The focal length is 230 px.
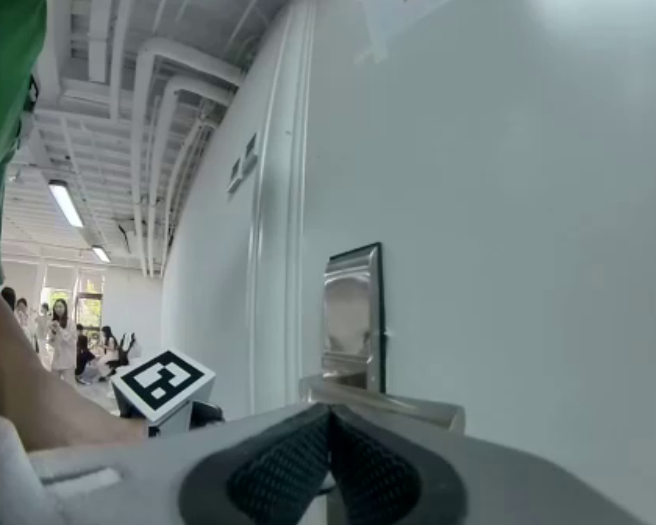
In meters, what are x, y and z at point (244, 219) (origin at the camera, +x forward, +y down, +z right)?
(0.523, -0.100, -0.189)

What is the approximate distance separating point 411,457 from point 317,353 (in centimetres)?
20.7

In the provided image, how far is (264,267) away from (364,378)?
0.707 feet

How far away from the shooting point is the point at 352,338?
8.32 inches

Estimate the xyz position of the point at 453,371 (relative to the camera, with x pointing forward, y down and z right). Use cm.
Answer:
(14.1, 7.4, 8.8)

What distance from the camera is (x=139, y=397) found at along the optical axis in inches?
5.33

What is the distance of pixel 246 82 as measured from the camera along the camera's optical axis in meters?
0.93

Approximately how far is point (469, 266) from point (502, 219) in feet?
0.13

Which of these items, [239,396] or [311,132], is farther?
[239,396]

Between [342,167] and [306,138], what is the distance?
0.12m

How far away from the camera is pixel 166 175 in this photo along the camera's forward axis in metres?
1.78

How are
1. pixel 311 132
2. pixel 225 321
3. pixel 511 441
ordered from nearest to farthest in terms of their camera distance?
pixel 511 441
pixel 311 132
pixel 225 321

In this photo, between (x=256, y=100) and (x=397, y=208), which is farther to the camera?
(x=256, y=100)

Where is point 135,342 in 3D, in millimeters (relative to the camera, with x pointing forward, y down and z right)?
(3500, 1387, -3577)

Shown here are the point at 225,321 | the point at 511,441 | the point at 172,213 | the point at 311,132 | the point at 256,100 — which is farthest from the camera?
the point at 172,213

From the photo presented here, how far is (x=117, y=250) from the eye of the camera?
316.3cm

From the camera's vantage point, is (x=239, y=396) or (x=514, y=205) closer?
(x=514, y=205)

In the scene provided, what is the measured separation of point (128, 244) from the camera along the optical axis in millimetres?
3093

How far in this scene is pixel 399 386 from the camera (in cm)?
17.0

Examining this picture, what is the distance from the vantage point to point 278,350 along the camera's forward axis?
292mm

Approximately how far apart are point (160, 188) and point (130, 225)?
1487 millimetres

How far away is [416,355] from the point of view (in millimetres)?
166

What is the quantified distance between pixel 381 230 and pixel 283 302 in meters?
0.16
